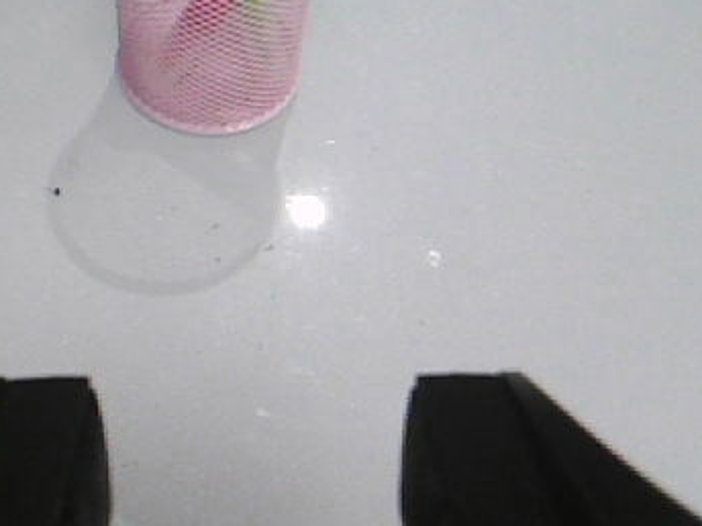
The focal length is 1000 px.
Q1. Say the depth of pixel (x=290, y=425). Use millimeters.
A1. Approximately 356 mm.

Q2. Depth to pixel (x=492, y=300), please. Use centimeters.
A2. It's 39.4 cm away.

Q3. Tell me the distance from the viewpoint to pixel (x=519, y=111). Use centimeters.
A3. 44.4 cm.

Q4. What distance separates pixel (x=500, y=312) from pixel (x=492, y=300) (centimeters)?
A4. 0.6 cm or so.

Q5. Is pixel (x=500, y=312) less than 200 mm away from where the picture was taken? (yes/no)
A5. No

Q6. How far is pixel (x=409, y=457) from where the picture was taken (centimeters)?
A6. I'd say 11.2 cm.

